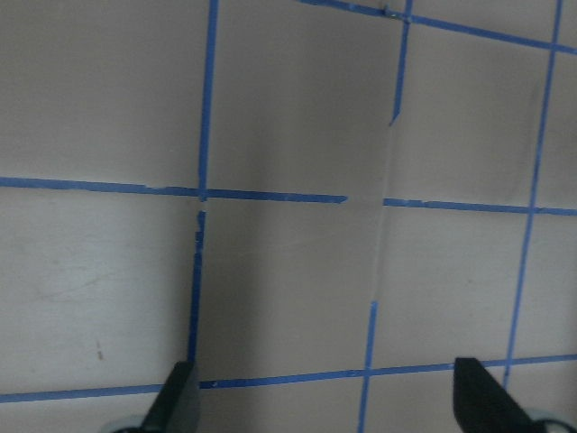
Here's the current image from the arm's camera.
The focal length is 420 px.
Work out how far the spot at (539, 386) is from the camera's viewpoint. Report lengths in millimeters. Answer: 680 mm.
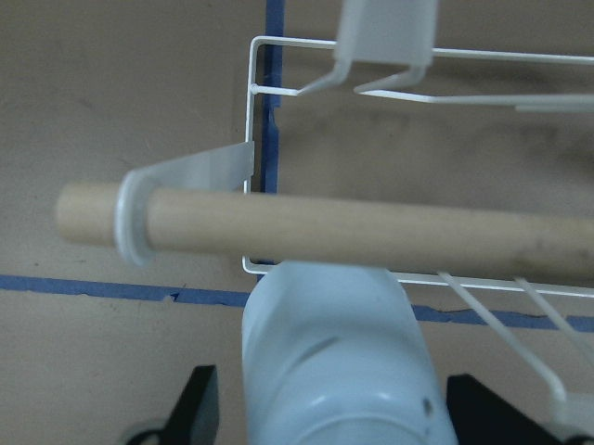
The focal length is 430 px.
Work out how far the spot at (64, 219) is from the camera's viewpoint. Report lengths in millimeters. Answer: 84 mm.
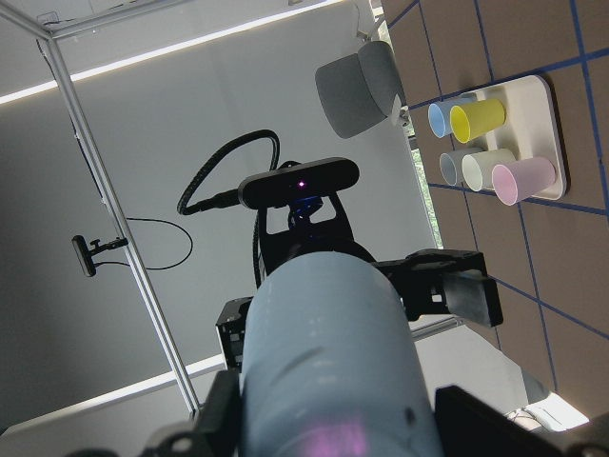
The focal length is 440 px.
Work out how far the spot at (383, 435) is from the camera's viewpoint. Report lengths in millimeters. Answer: 115 mm.
